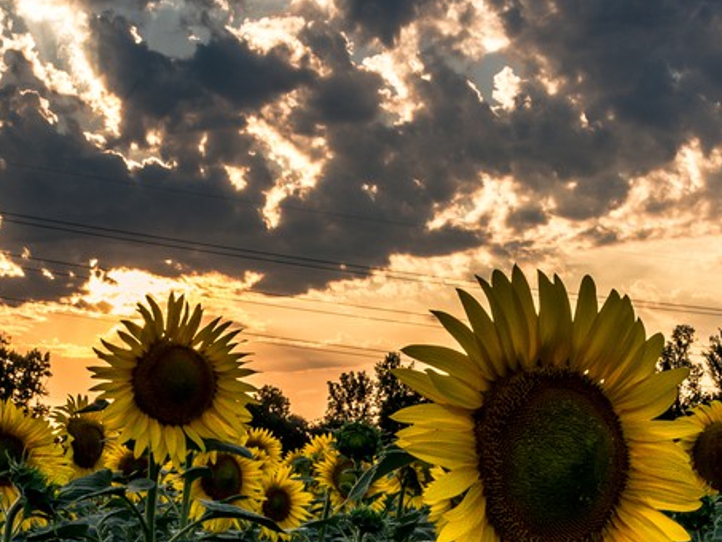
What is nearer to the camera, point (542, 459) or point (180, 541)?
point (542, 459)

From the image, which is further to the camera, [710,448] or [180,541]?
[710,448]

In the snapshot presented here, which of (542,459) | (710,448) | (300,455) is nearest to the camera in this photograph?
(542,459)

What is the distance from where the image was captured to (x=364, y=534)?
710cm

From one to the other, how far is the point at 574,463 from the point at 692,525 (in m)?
2.79

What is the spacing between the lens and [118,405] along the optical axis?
5493mm

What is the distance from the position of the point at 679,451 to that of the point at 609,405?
7.1 inches

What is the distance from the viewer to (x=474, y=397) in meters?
2.42

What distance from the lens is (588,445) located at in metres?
2.44

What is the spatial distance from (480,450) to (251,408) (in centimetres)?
354

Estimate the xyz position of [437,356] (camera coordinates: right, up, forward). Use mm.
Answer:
(152, -170, 2353)

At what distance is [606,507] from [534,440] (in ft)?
0.77

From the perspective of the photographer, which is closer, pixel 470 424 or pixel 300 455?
pixel 470 424

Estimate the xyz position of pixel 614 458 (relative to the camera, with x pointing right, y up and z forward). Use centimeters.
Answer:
(53, -39, 249)

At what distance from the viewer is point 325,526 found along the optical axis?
7.16 m

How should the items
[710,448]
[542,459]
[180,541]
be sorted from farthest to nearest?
1. [710,448]
2. [180,541]
3. [542,459]

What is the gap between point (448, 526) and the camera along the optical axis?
92.6 inches

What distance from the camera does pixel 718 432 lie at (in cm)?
622

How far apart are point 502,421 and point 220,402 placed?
3.27 metres

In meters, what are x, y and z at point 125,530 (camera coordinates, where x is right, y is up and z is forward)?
(-1.34, -1.49, 6.93)

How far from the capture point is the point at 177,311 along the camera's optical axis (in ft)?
18.8

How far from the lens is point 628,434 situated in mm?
2520

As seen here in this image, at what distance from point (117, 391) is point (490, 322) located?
3410mm
